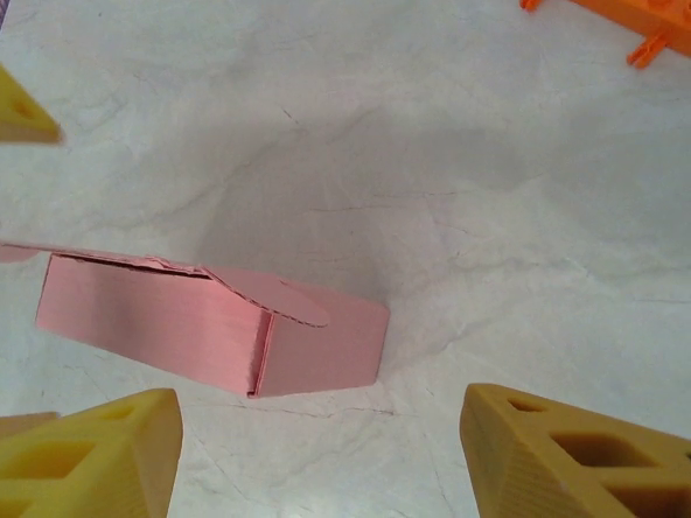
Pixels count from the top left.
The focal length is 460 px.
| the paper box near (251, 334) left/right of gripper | Left |
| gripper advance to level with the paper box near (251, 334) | 6.3 centimetres |
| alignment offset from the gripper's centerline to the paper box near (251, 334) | Left by 2.3 centimetres and down by 3.0 centimetres |
